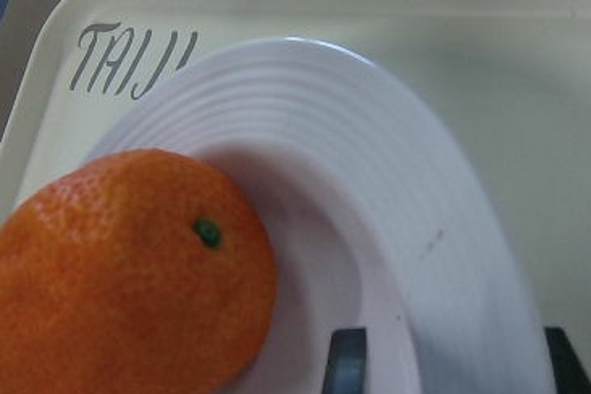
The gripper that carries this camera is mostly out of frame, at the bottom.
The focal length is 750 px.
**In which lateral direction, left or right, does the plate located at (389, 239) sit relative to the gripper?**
Left

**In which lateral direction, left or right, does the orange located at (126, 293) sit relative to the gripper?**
Left

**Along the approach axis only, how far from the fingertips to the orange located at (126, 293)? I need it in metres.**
About 0.013 m

